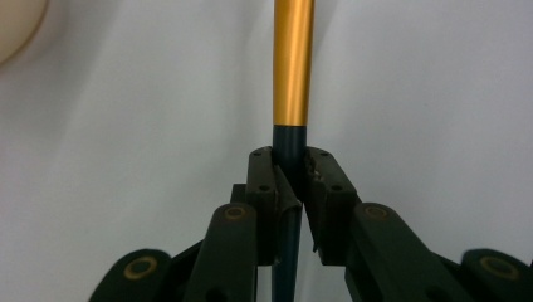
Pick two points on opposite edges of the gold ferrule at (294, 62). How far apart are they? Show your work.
Actual span ≈ 1.1 cm
Opposite edges: (274, 62), (309, 63)
Span in the image = √((309 - 274)² + (63 - 62)²) = 35 px
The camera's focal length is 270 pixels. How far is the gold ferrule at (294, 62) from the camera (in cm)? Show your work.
Depth = focal length × actual span / span in the image = 270 × 1.1 / 35 = 8.5 cm
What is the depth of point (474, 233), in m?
0.128
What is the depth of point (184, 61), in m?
0.126
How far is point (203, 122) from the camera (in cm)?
12.5
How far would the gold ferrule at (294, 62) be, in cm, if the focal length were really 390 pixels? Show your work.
Depth = focal length × actual span / span in the image = 390 × 1.1 / 35 = 12.3 cm
